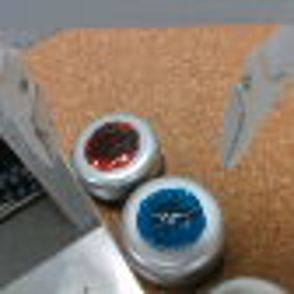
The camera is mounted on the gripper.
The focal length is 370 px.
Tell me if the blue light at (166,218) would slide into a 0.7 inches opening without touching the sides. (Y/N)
N

